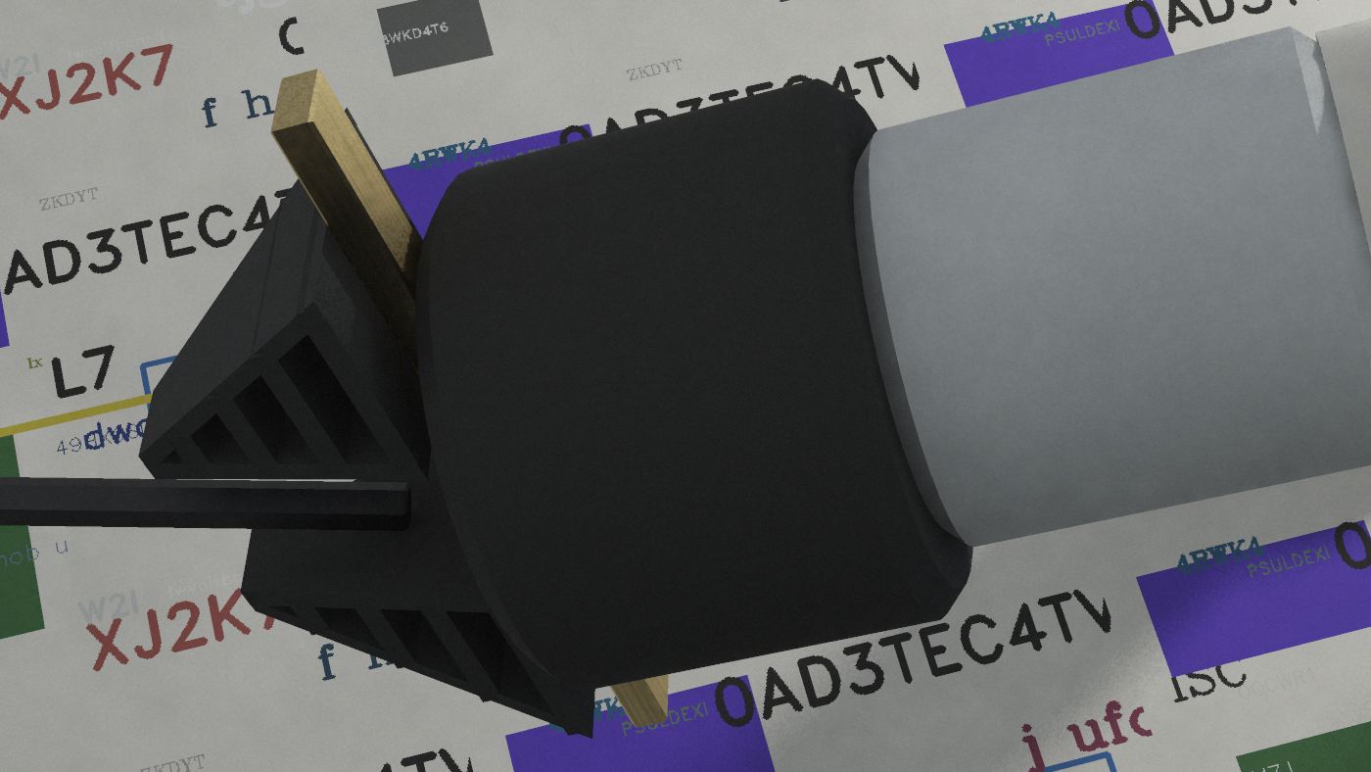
Looking at point [193, 516] and point [831, 73], what sits nearer the lens is point [193, 516].
Point [127, 596] has a depth from the camera of 769 millimeters.
Along the camera's viewing axis, point [610, 734] is 752 millimeters out.
The depth of point [1154, 167] is 312 millimeters.
Point [196, 256] appears at a camera distance of 819 millimeters.
